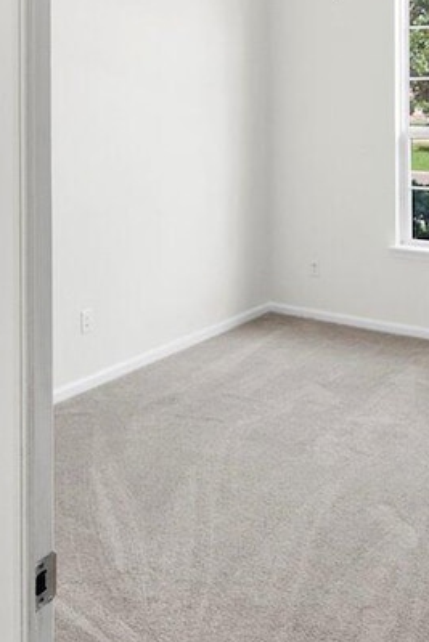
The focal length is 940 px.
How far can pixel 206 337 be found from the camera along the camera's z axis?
20.4ft

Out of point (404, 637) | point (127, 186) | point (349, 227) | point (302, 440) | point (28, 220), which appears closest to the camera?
point (28, 220)

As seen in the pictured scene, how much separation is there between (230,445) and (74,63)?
2.13 m

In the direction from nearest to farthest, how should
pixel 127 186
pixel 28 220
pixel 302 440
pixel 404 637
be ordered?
pixel 28 220 → pixel 404 637 → pixel 302 440 → pixel 127 186

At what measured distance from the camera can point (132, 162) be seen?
5393 millimetres

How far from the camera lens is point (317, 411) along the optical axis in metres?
4.76

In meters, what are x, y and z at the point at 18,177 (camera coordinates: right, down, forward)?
(-0.22, -0.16, 1.05)

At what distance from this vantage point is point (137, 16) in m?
5.32

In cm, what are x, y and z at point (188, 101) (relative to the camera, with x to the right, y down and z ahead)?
(-16, -137, 585)

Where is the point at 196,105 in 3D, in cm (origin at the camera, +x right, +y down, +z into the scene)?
(-11, -137, 593)

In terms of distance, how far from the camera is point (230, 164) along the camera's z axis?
6.34 m

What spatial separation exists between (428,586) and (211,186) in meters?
3.68

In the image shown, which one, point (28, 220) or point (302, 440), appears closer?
point (28, 220)

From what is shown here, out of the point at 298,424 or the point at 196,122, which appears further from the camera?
the point at 196,122

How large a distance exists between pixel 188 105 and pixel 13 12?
4.93 m

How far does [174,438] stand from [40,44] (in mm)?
3471

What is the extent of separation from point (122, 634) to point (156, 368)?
2956 millimetres

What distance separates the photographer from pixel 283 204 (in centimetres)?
674

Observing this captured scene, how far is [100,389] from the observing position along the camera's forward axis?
5.21 m

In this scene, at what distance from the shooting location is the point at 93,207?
513 centimetres

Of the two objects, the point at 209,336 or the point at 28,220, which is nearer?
the point at 28,220

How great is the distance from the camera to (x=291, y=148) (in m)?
6.63

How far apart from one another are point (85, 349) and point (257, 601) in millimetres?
2503
